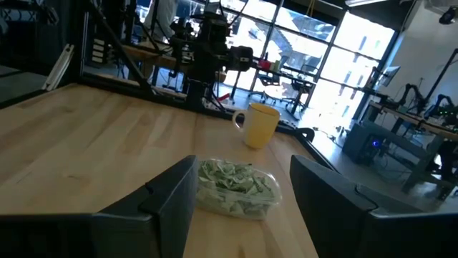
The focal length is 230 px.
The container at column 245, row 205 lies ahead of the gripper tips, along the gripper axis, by 0.184 m.
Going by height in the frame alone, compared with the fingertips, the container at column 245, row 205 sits lower.
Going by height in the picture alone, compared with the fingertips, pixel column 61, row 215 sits lower.
